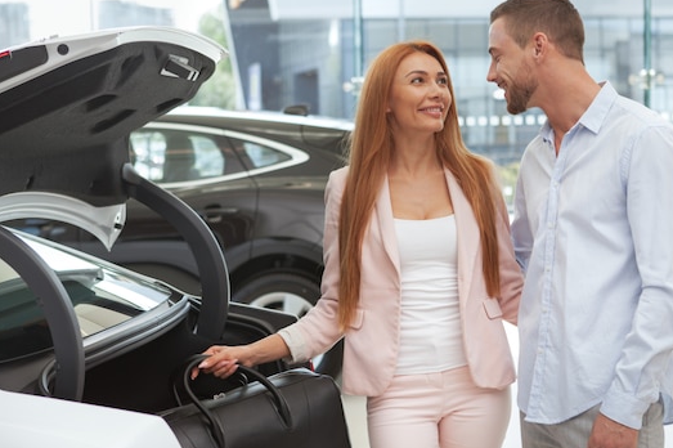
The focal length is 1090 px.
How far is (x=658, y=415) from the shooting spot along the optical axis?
195 centimetres

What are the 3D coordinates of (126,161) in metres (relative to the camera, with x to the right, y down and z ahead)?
(-0.47, -0.14, 2.43)

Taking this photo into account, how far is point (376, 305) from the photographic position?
233 centimetres

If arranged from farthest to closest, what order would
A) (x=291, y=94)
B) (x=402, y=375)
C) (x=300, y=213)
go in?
(x=291, y=94) > (x=300, y=213) > (x=402, y=375)

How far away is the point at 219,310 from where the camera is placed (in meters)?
2.51

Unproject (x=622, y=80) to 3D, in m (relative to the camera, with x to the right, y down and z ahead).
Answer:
(2.29, -1.15, 8.69)

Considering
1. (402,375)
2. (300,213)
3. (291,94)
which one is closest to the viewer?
(402,375)

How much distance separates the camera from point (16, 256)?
1.83 meters

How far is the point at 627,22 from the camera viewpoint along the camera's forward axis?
8.57 meters

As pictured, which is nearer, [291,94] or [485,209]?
[485,209]

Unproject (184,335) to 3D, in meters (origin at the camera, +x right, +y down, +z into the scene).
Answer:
(-0.35, 0.26, 2.53)

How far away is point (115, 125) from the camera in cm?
223

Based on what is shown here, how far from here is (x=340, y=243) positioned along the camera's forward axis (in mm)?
2407

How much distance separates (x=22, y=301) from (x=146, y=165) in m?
2.98

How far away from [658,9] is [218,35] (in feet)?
11.5

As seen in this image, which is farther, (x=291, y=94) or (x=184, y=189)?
(x=291, y=94)

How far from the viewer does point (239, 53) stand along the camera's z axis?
346 inches

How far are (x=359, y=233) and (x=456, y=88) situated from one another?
655cm

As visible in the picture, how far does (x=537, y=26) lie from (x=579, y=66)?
0.11 meters

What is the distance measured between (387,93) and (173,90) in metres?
0.52

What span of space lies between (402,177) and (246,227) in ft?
7.93

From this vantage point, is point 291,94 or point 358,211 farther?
point 291,94

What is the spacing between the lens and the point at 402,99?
7.92 ft
